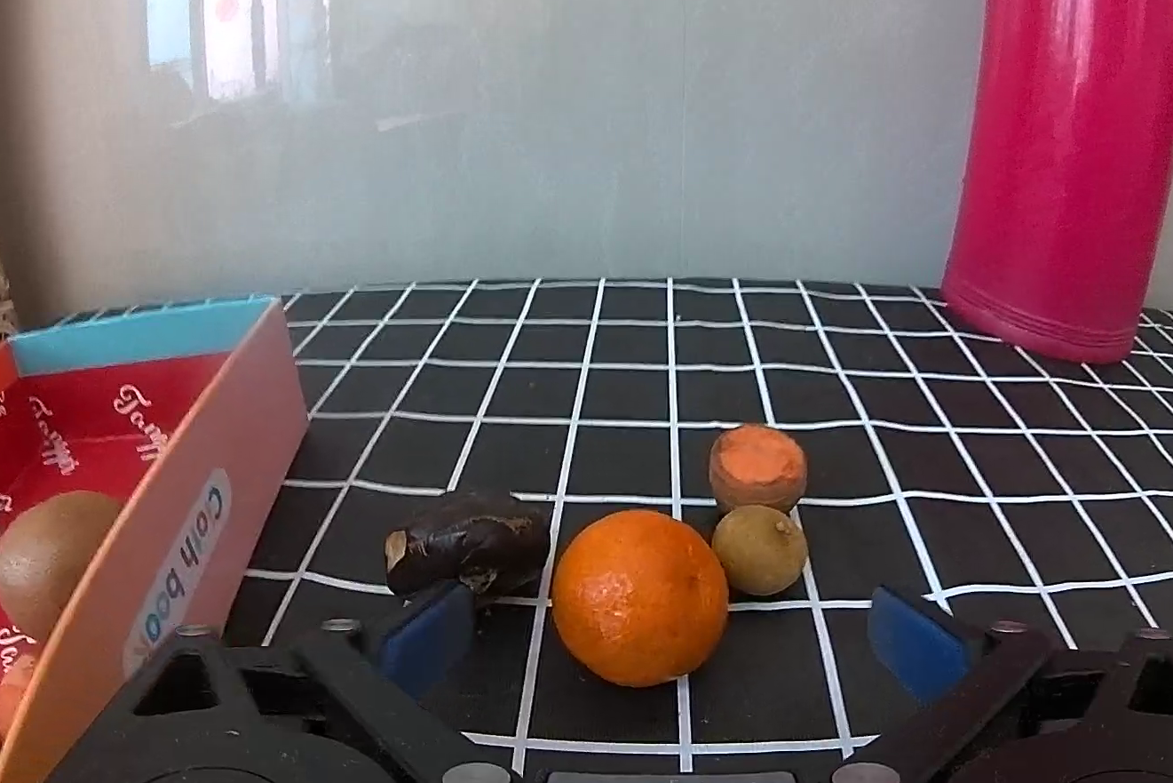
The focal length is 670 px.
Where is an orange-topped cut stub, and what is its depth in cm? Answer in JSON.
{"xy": [757, 468], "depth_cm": 19.7}
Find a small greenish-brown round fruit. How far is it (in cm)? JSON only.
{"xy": [759, 550], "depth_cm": 17.4}
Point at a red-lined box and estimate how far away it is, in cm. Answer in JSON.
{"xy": [185, 491], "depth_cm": 14.2}
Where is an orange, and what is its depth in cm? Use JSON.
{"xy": [639, 597], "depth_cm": 14.3}
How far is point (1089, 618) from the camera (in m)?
0.174
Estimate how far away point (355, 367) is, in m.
0.292
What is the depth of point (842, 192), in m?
0.400
